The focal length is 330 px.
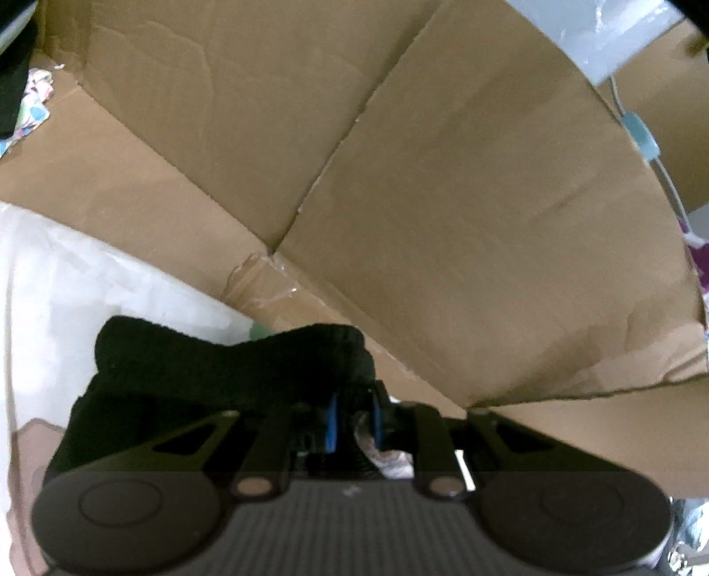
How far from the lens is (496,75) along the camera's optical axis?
0.104 meters

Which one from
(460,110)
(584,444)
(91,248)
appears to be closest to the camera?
(460,110)

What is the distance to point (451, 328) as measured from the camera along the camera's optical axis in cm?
21.1

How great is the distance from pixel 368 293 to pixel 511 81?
0.164m

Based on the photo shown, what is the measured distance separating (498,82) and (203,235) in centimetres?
21.1

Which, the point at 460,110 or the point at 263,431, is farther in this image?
the point at 460,110

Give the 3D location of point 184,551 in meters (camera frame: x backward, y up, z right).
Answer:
(-0.035, -0.040, -0.028)

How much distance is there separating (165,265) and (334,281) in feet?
0.397

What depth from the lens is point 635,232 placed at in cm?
10.8

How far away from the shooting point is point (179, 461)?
6.0 cm

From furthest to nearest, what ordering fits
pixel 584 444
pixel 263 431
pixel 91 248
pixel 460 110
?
pixel 584 444 → pixel 91 248 → pixel 460 110 → pixel 263 431

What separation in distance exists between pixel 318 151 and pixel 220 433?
0.510 feet

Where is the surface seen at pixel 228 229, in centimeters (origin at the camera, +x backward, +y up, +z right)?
(-23.4, 5.4, -9.9)

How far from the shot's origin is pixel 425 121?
0.134m

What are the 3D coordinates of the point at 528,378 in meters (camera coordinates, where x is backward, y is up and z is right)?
(-0.200, -0.054, 0.117)

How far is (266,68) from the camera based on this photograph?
14.9 centimetres

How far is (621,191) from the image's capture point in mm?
103

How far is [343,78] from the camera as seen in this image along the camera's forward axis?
0.137 metres

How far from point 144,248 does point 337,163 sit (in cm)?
14.1

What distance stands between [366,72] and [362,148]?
4.2 cm

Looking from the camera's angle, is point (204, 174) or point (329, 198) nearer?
point (329, 198)

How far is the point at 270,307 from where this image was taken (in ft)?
0.715

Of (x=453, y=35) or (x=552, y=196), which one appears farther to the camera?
(x=552, y=196)
